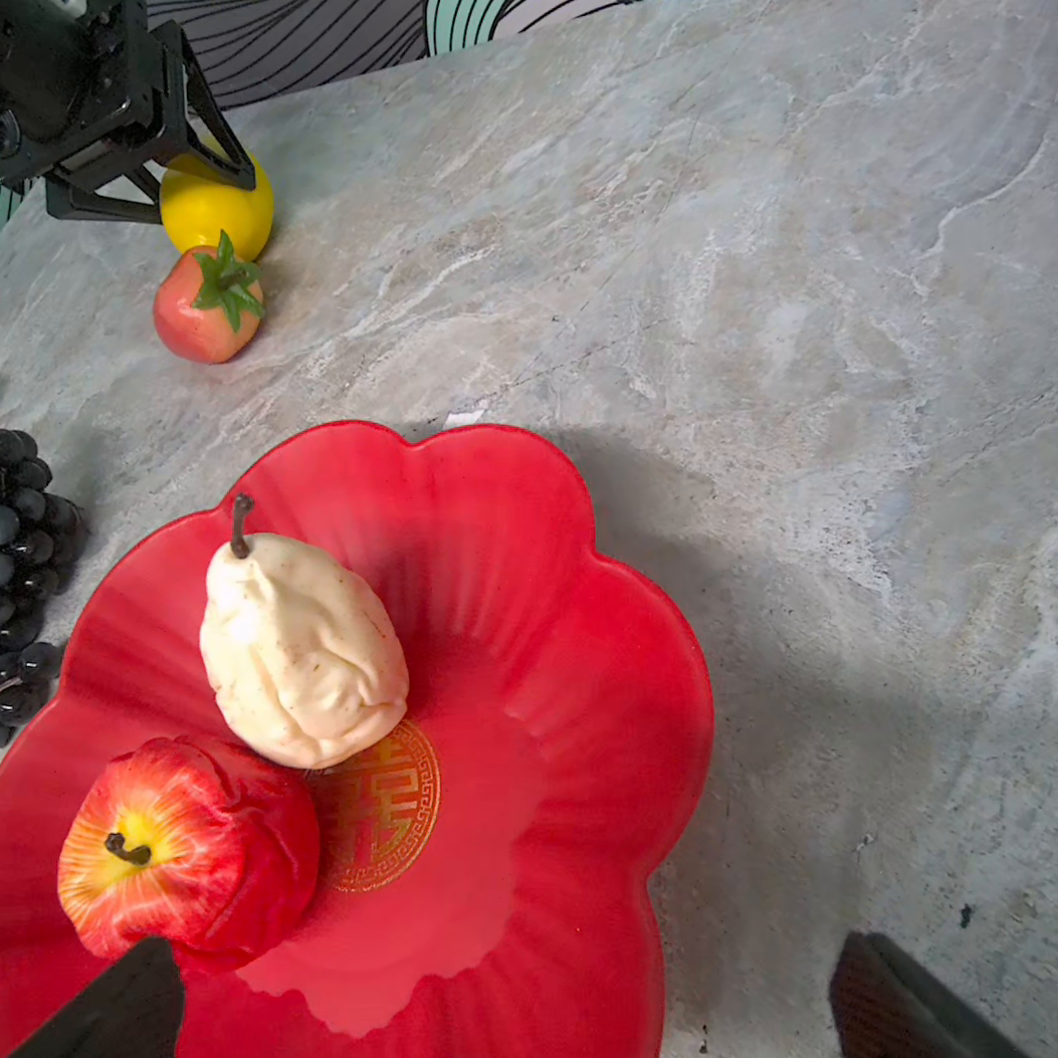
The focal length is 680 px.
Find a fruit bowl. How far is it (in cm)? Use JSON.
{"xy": [433, 1049], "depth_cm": 19.4}
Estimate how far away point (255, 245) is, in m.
0.44
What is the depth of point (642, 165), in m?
0.37
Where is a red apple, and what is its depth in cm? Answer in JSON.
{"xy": [192, 843], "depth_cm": 19.6}
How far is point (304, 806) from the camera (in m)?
0.23
